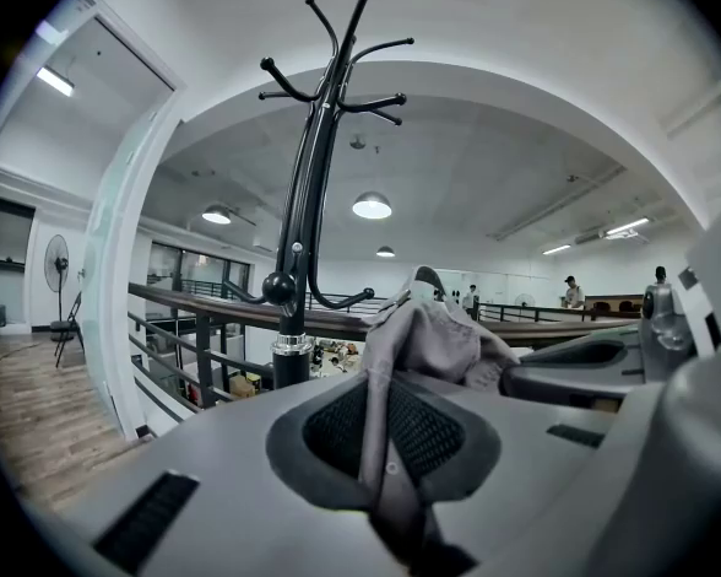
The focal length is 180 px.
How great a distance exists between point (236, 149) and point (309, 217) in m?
3.585

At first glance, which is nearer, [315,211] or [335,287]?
[315,211]

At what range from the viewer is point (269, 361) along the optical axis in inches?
232.60

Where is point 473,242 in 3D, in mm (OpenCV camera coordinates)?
(3597, -1460, 5171)

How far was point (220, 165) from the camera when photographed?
2.583 metres

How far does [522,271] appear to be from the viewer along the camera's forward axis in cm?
491.7

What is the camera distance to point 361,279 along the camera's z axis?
6070mm

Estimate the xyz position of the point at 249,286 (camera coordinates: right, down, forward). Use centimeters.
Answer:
(-362.0, -4.1, 562.1)

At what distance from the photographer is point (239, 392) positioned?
4.601 meters

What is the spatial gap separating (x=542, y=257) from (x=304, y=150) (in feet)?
25.900

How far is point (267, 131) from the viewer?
6.711ft

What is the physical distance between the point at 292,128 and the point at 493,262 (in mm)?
6248

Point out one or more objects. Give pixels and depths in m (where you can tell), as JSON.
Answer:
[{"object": "rack", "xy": [302, 216], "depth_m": 0.222}, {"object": "cloth", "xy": [428, 333]}]

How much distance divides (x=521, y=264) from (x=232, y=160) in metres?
8.182

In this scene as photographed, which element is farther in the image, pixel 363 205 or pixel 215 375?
pixel 215 375

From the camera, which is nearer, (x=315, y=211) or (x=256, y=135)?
(x=315, y=211)

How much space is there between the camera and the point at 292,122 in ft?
6.304

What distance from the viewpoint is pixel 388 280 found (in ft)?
19.524
